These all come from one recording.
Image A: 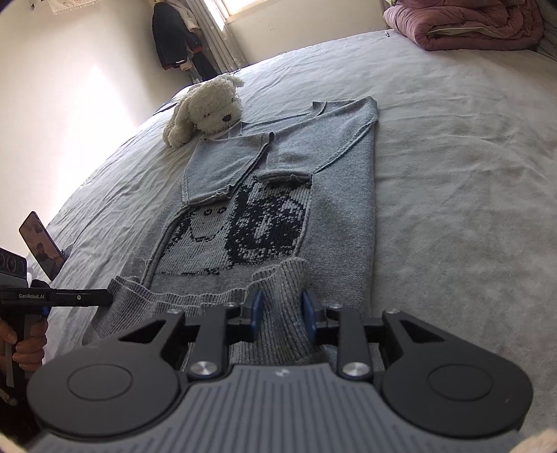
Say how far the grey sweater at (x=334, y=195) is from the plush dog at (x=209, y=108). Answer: Roughly 0.417 m
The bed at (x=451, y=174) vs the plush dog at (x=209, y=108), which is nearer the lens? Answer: The bed
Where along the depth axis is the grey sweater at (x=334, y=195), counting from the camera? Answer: Roughly 0.221 m
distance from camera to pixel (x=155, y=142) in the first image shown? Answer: Roughly 0.784 m
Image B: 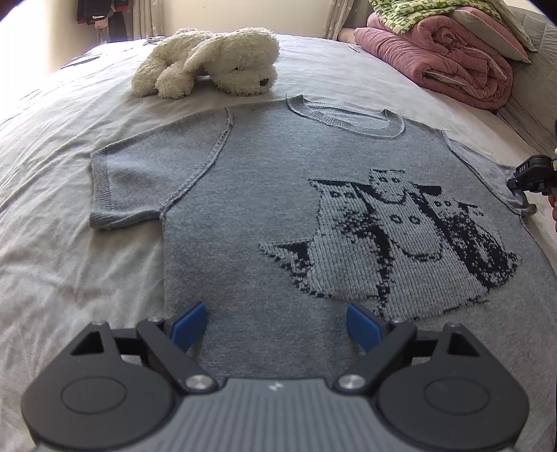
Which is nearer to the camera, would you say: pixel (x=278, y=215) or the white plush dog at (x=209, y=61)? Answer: Pixel (x=278, y=215)
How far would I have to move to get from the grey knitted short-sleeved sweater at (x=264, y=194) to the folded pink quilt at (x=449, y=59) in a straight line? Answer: Roughly 0.877 m
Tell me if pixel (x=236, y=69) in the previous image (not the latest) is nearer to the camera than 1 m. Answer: No
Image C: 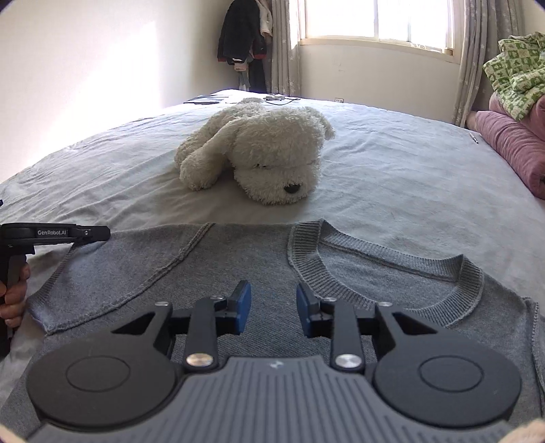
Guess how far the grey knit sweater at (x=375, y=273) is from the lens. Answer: Roughly 0.206 m
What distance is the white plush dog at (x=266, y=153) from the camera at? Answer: Roughly 0.280 m
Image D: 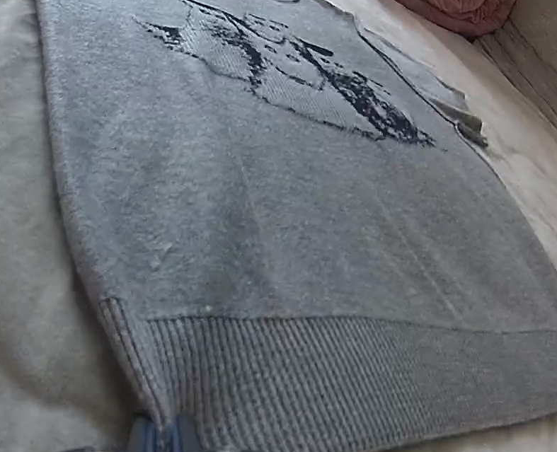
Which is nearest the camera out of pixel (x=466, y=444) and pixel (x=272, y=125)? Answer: Pixel (x=466, y=444)
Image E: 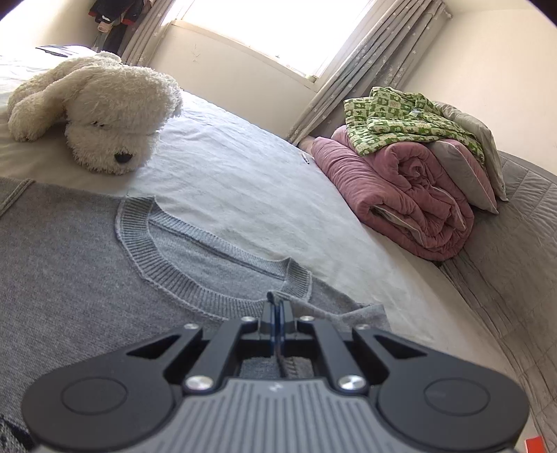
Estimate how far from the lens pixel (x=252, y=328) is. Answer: Roughly 0.098 m
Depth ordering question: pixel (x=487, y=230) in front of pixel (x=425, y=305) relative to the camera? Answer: No
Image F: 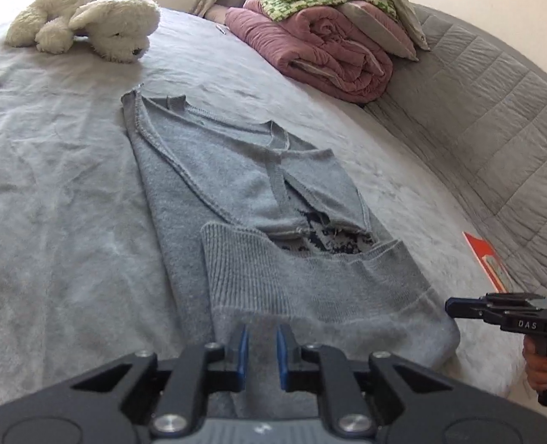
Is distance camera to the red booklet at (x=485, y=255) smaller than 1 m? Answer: Yes
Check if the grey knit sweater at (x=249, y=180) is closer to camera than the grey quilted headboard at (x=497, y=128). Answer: Yes
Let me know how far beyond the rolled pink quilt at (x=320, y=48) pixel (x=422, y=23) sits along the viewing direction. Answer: Roughly 0.159 m
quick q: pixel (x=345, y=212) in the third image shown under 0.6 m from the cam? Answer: Yes
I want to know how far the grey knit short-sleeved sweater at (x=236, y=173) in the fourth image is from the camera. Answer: Roughly 0.249 m
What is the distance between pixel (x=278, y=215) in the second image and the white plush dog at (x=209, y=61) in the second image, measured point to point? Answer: Roughly 0.290 m
